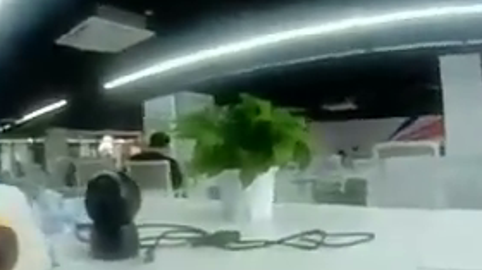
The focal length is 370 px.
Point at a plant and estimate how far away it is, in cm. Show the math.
Position in the image: (250, 136)
Endpoints: (193, 158), (304, 119)
Apparent size = sqrt((304 - 193)^2 + (158 - 119)^2) = 118 px
Actual size: about 28.7 cm
Distance from the camera = focal length * actual size / apparent size = 370 * 28.7 / 118 = 90.0 cm
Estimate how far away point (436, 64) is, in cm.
436.4
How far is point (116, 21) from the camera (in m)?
3.31
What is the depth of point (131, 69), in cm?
468.1
